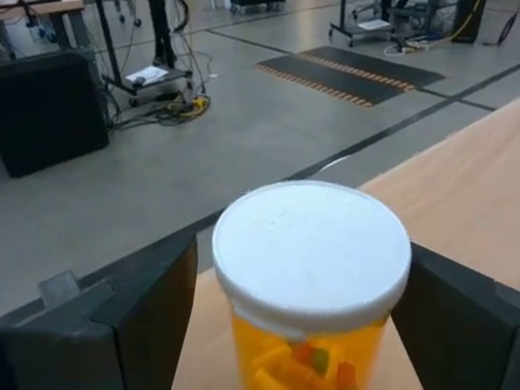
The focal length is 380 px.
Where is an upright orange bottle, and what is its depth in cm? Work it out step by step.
Pixel: (309, 291)
Endpoints: (220, 285), (405, 285)
Size in the image = 405 - 220 = 185 px
Physical size ≈ 4.0 cm
Depth = focal length * physical size / size in the image = 380 * 4.0 / 185 = 8.2 cm
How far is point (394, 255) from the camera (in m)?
0.08
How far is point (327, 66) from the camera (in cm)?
339.8
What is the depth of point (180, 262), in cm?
8.8
